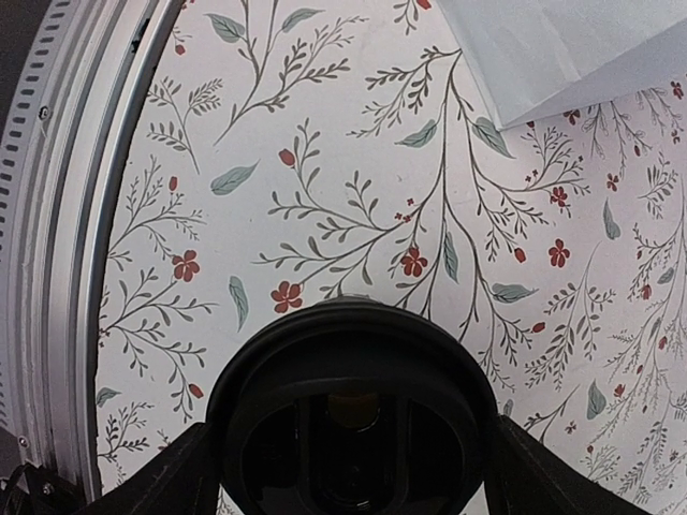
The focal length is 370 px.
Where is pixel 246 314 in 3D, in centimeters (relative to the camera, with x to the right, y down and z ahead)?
(-5.7, 3.5, 20.3)

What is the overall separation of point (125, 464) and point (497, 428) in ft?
0.878

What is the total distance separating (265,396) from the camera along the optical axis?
8.2cm

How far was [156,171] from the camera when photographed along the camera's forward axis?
0.196 m

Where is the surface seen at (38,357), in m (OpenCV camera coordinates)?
(-0.235, 0.079, 0.203)

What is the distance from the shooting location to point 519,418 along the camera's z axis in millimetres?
212

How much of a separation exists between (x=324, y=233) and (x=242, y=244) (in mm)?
47

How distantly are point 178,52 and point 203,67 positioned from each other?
2.3 cm

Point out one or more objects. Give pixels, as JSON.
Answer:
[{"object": "lidded cup", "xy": [354, 397]}]

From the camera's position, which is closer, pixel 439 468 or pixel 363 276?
pixel 439 468

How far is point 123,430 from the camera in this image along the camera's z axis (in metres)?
0.209

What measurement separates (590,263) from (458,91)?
0.140 meters

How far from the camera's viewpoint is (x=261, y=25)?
0.621 feet

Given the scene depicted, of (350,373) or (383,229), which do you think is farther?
(383,229)

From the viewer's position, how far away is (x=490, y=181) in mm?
199

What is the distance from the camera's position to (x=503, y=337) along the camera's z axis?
0.678 feet

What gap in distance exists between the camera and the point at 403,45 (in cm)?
19.2
